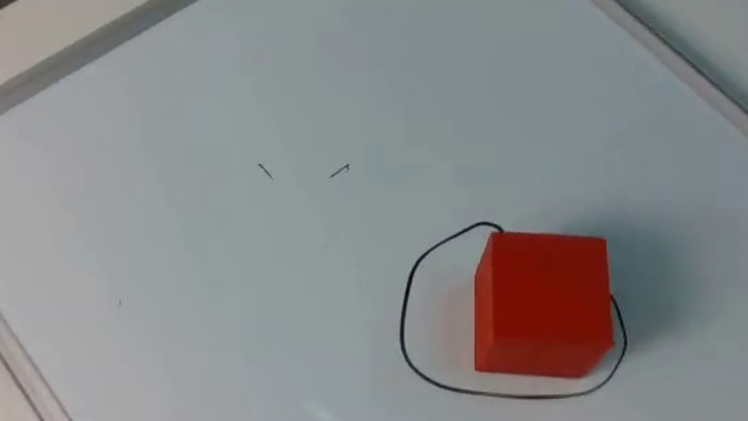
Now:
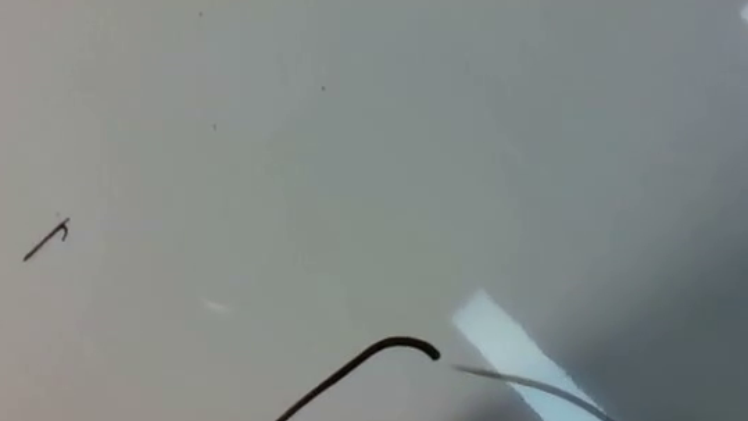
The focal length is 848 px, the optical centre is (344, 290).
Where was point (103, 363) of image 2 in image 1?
[358, 219]
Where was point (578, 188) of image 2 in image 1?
[573, 172]
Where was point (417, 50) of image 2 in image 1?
[504, 111]
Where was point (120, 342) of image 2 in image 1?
[365, 212]
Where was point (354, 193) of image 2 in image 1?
[472, 165]
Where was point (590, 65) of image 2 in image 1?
[582, 124]
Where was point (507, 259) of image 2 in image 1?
[538, 197]
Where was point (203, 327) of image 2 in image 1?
[401, 210]
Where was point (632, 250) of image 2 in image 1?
[596, 200]
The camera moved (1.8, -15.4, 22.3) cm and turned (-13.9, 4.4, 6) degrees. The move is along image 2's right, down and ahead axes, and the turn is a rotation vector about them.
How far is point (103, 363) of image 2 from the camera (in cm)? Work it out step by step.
Same point in image 1: (358, 219)
Lens distortion: small
Corrected for the turn = (358, 219) rotated by (13.9, -4.4, -6) degrees = (273, 5)
Parallax in y = 5 - 363 = -358 px
Pixels from centre = 5 - 290 = -285 px
Depth = (focal length * move down - pixels from centre * move ahead) / parallax = (848 * (-15.4) - (-285) * 22.3) / (-358) = (-13059.2 - (-6355.5)) / (-358) = -6703.7 / (-358) = 18.7 cm
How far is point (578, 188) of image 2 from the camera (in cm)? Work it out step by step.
Same point in image 1: (573, 172)
Lens distortion: small
Corrected for the turn = (573, 172) rotated by (13.9, -4.4, -6) degrees = (492, -67)
Parallax in y = -67 - 188 = -255 px
Pixels from centre = -67 - 290 = -357 px
Depth = (focal length * move down - pixels from centre * move ahead) / parallax = (848 * (-15.4) - (-357) * 22.3) / (-255) = (-13059.2 - (-7961.1)) / (-255) = -5098.1 / (-255) = 20.0 cm
